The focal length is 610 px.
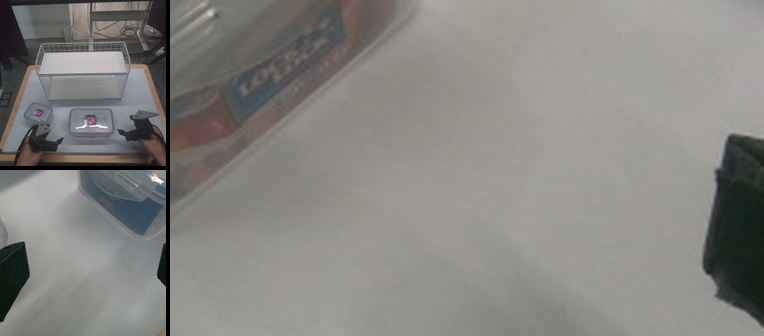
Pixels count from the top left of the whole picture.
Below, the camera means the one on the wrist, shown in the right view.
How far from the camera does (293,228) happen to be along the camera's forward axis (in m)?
0.147

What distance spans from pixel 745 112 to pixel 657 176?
31mm

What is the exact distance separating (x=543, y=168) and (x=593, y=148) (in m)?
0.014

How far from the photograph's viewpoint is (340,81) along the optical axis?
6.57 inches

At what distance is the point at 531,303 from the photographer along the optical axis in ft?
0.466

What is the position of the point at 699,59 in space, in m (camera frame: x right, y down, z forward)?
(0.062, -0.030, 0.175)

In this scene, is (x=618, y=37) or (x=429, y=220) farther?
(x=618, y=37)

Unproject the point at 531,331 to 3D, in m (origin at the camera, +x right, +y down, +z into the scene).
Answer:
(0.013, 0.036, 0.139)

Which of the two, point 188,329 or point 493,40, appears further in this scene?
point 493,40

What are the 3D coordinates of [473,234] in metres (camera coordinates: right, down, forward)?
(0.001, 0.016, 0.149)

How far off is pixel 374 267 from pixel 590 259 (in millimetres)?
50

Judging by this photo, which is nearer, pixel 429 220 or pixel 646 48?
pixel 429 220

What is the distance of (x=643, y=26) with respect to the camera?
18.0 cm

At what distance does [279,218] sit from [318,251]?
1.4cm

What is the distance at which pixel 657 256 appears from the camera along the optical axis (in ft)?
0.488

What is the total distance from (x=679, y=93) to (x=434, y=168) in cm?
6.8

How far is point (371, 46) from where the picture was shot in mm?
172

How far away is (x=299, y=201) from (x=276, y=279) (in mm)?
20

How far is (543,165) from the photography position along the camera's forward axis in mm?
158

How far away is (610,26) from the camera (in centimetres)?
18.0

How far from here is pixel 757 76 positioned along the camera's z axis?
0.173m
